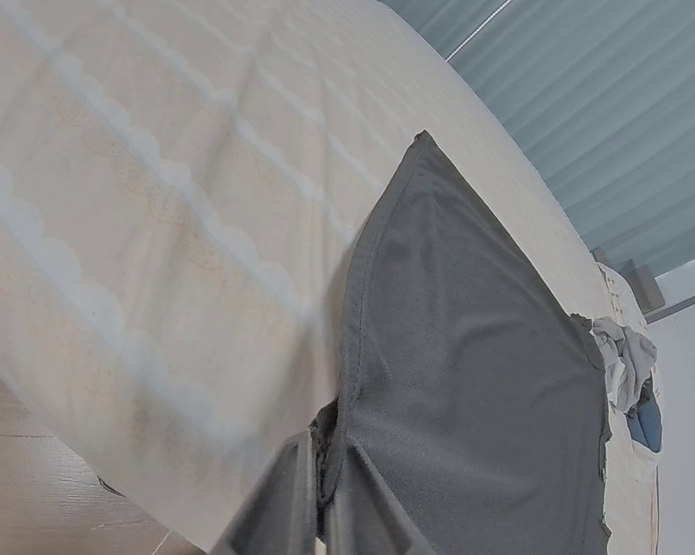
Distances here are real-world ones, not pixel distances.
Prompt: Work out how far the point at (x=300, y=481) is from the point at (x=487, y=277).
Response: Roughly 308 millimeters.

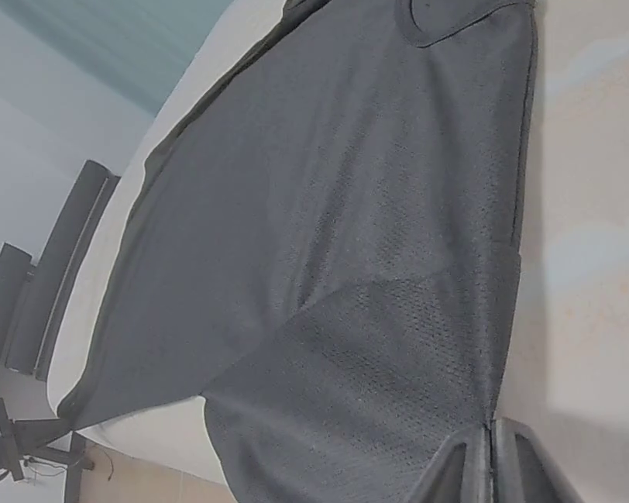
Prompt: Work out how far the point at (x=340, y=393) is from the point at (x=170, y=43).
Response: Roughly 2537 millimeters.

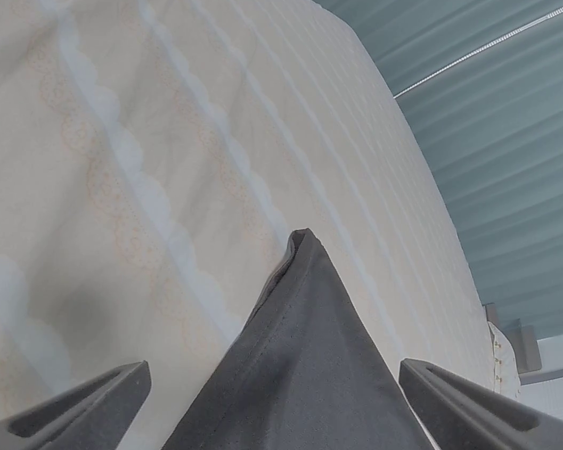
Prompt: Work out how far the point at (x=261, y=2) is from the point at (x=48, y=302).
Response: Roughly 445 millimeters.

